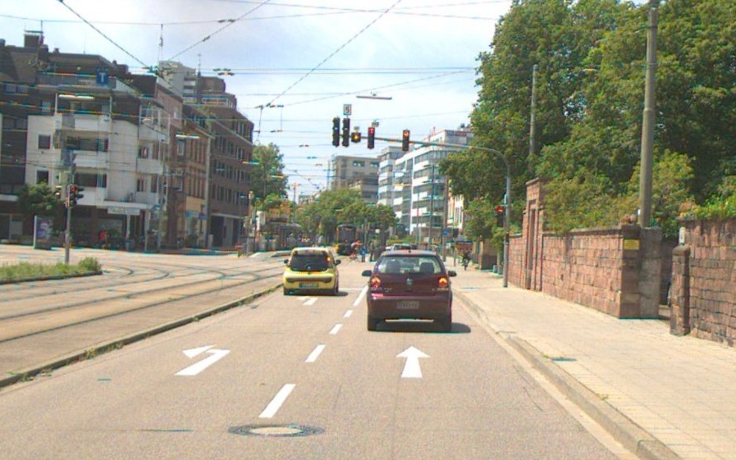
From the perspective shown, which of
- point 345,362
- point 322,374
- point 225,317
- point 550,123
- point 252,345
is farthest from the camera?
point 550,123

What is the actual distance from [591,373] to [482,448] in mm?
5145

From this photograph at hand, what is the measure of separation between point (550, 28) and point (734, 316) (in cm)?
4554

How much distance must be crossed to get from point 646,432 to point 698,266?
43.5ft

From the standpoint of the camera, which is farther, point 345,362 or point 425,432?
point 345,362

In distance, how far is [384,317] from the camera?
24.7m

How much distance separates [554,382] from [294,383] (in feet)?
9.58

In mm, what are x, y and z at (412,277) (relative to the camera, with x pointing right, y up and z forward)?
(817, -829, 24292)

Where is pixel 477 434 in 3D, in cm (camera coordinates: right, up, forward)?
(89, -157, 1063)

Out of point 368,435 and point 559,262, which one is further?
point 559,262

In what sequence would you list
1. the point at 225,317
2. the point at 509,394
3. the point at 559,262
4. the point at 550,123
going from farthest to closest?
1. the point at 550,123
2. the point at 559,262
3. the point at 225,317
4. the point at 509,394

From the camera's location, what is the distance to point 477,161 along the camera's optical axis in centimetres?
6376

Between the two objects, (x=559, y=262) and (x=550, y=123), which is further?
(x=550, y=123)

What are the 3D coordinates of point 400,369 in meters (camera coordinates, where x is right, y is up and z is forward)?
(0.40, -1.64, 16.34)

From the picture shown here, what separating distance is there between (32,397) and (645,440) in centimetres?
634

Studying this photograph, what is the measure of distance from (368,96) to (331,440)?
53.6 meters

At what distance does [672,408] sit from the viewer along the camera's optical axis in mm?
11439

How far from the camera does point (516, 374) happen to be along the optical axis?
51.9 ft

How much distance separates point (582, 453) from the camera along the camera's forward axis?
9662mm

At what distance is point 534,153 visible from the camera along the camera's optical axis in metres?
65.5

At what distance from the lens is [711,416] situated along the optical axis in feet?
36.4

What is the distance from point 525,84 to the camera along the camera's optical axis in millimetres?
64965

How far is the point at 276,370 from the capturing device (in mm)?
16143
